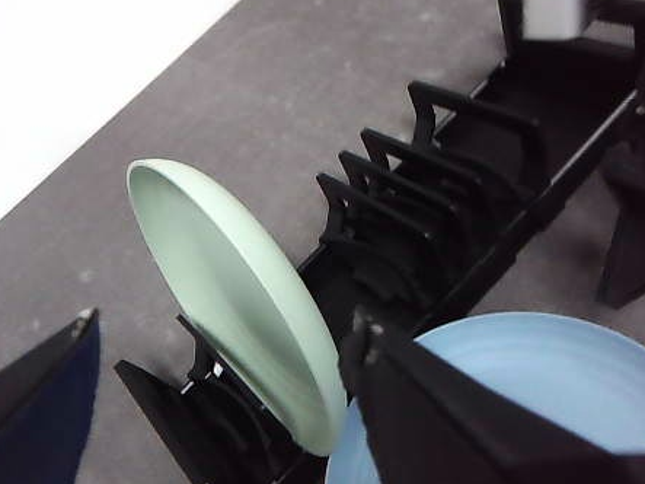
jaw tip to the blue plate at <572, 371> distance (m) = 0.327
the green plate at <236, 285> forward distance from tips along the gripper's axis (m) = 0.281
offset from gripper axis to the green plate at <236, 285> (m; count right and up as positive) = (0.005, -0.134)
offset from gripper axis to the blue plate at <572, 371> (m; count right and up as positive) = (0.195, -0.153)
